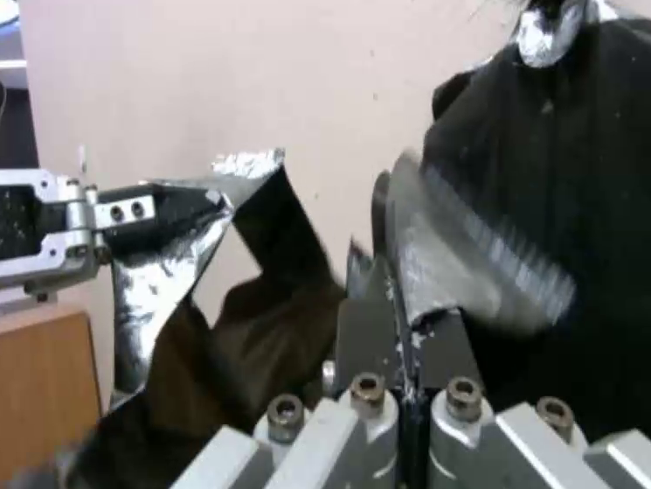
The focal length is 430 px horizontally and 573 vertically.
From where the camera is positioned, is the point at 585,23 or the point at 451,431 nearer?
the point at 451,431

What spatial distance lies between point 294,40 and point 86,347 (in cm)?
118.1

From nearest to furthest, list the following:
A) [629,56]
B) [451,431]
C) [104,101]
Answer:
[451,431] → [629,56] → [104,101]

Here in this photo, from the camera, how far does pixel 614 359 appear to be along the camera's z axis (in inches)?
12.71

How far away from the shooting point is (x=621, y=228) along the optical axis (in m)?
0.307

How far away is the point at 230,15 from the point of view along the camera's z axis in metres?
0.708

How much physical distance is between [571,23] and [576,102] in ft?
0.146

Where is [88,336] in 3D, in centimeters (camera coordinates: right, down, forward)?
(-75.6, 22.3, 143.3)

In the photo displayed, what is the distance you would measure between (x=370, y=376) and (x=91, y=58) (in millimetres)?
1303

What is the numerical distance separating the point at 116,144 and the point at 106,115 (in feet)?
0.242

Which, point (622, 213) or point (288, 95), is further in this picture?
point (288, 95)

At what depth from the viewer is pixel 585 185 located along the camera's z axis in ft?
1.053

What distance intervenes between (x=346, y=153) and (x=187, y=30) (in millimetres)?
424

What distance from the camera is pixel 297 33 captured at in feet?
1.963

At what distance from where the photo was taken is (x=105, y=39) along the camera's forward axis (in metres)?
1.096

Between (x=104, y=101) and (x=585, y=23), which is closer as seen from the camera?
(x=585, y=23)

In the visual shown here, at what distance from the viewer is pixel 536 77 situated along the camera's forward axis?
33.8 centimetres

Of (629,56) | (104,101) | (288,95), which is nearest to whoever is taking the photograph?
(629,56)

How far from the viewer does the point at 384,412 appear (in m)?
0.093

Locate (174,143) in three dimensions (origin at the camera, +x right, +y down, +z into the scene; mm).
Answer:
(-306, -153, 910)

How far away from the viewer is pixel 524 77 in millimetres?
345

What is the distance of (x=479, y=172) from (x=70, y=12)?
126.5cm

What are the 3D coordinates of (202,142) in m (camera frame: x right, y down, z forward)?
(-0.227, -0.142, 0.826)
